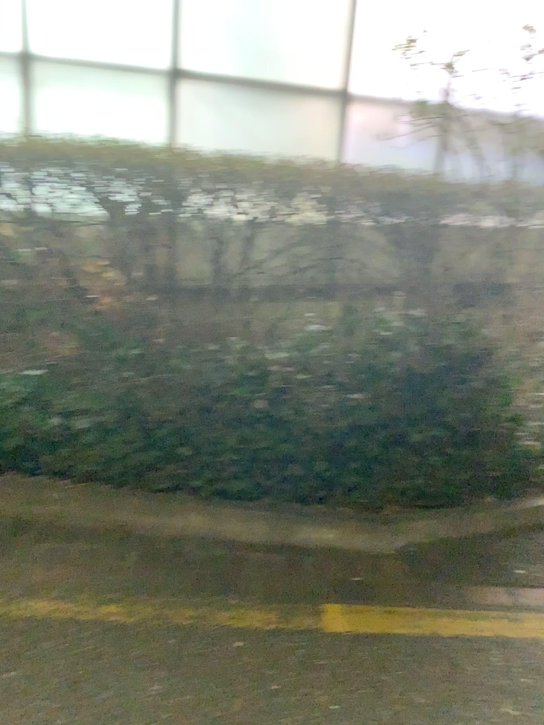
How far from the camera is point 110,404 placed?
2.58 m

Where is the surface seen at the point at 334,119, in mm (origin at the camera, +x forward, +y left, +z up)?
(3574, -376, 1398)

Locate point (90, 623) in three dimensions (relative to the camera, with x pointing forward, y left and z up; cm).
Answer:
(201, 60, -89)

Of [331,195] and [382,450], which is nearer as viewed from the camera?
[331,195]

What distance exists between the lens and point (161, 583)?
2.23m

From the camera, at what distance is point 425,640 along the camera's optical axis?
209cm

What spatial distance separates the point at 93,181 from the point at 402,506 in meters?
1.84

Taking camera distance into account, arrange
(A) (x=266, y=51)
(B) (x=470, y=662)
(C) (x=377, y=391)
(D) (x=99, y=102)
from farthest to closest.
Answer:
1. (A) (x=266, y=51)
2. (D) (x=99, y=102)
3. (C) (x=377, y=391)
4. (B) (x=470, y=662)

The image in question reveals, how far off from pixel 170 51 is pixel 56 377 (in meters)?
1.84

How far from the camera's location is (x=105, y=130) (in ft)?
10.5

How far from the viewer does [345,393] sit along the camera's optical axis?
2486 millimetres

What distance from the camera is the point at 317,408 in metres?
2.51

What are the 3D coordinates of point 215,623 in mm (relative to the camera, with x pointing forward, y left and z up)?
(2057, 190, -917)

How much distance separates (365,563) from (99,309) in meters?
1.48

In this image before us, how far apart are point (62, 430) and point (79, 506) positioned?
0.34 metres

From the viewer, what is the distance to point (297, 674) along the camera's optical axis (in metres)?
1.88

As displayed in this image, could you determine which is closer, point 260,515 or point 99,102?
point 260,515

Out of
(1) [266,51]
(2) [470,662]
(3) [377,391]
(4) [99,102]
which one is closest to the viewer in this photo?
(2) [470,662]

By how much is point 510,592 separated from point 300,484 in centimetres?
92

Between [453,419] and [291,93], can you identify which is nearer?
[453,419]

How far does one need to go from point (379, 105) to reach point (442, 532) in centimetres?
247

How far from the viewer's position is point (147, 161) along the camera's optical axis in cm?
217

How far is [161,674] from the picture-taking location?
1825mm
